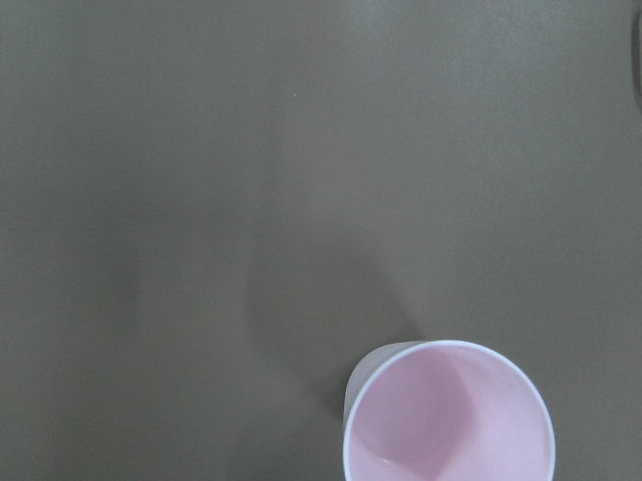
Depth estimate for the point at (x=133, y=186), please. approx. 25.3 cm
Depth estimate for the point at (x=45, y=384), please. approx. 23.8 cm
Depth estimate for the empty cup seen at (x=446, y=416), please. approx. 24.0 cm
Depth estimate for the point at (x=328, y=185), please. approx. 26.0 cm
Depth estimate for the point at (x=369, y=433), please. approx. 24.3 cm
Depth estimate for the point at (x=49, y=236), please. approx. 24.7 cm
